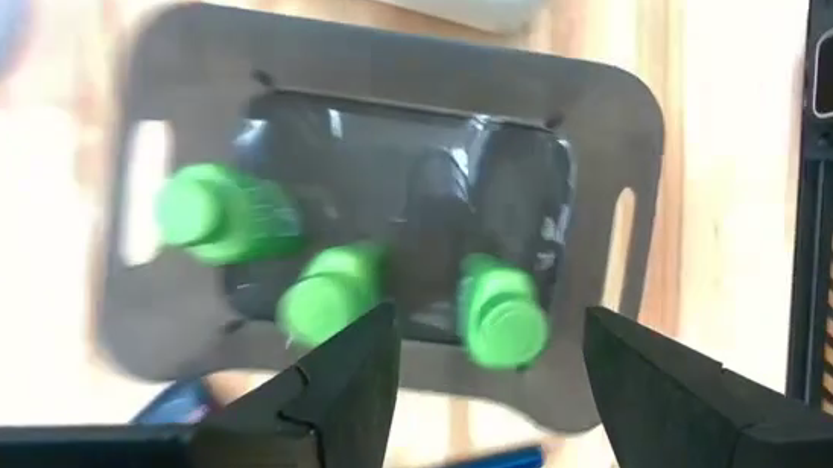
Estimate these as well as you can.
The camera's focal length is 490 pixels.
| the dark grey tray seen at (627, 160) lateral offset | Right: 5.8 centimetres. |
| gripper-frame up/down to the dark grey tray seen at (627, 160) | Up: 2.0 centimetres. |
